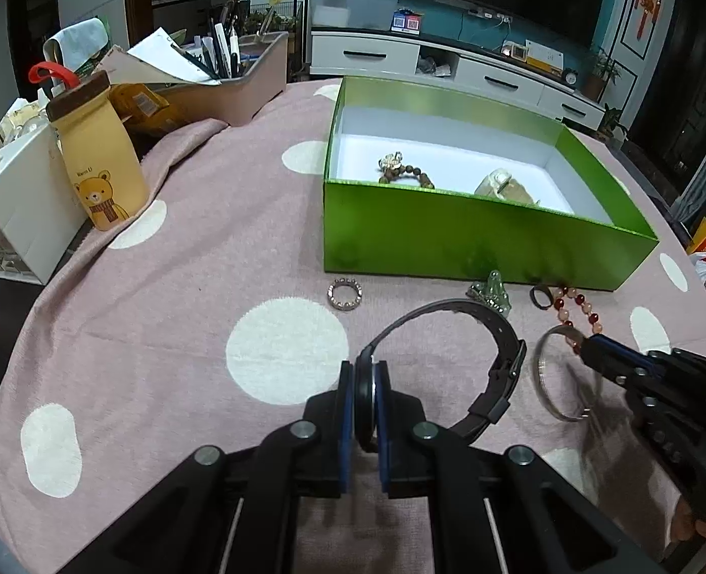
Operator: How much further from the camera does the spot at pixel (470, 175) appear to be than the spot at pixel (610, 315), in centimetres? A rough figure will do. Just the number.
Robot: 9
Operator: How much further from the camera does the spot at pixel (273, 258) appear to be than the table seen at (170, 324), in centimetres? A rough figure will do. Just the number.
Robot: 4
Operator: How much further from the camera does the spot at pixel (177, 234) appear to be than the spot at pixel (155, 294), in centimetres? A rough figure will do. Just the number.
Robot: 3
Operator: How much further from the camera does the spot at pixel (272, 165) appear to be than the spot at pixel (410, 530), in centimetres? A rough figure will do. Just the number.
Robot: 16
